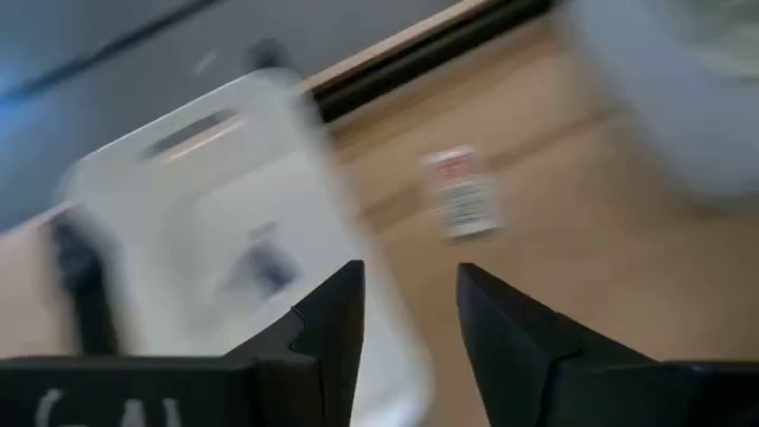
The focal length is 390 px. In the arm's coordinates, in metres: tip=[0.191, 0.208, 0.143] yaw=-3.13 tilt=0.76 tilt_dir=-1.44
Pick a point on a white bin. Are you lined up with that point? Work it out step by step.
White bin: at (227, 239)
Going straight down, the gripper lands at: (424, 338)
Gap right in the picture: about -0.138 m
Gap up in the picture: about 0.070 m
Picture right, in the arm's axes = (cos(yaw), sin(yaw)) = (cos(-3.13), sin(-3.13)) = (-1.000, -0.012)
Picture up, in the arm's axes = (-sin(yaw), cos(yaw)) = (0.012, -1.000)
Move = gap right * picture right + gap up * picture up = -0.138 * (-1.000, -0.012) + 0.070 * (0.012, -1.000) = (0.139, -0.068) m
New position = tip + move = (0.191, 0.208) + (0.139, -0.068) = (0.330, 0.140) m
Distance to move = sqrt(0.139^2 + (-0.068)^2) = 0.155 m
Lined up (within 0.02 m)? 0.155 >= 0.02, so no
